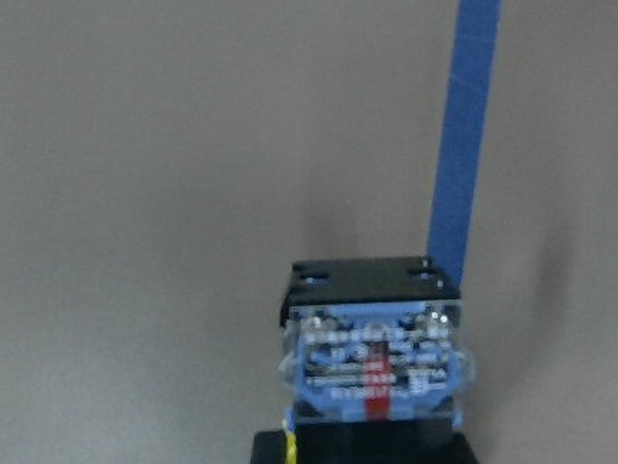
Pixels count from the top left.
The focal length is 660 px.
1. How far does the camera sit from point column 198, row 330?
Its depth is about 17.4 centimetres.
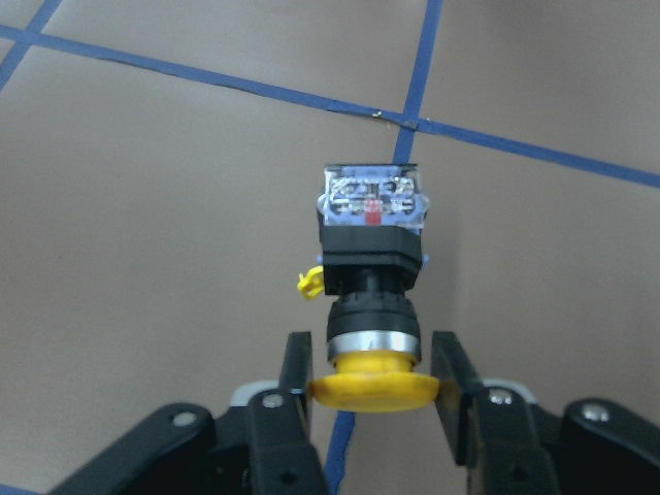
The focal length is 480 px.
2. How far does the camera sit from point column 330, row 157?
Its depth is about 27.7 centimetres.
